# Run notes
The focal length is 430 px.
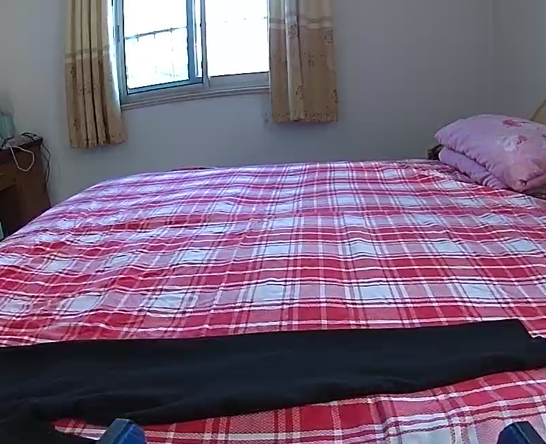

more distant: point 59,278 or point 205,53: point 205,53
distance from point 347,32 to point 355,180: 4.3 feet
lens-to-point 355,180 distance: 4.4 feet
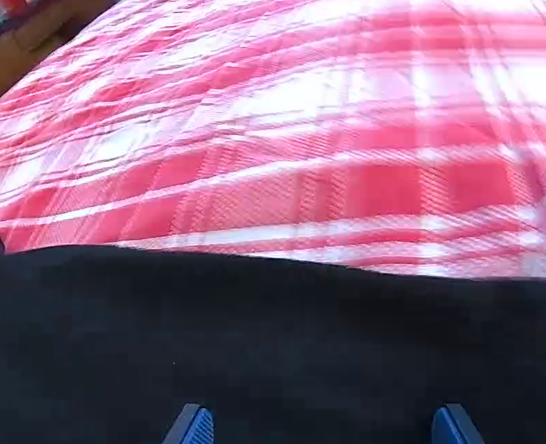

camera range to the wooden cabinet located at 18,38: 5.7 feet
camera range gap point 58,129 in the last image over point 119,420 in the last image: 1.0 feet
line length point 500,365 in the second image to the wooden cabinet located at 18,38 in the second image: 7.7 feet
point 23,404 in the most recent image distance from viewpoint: 0.6 feet
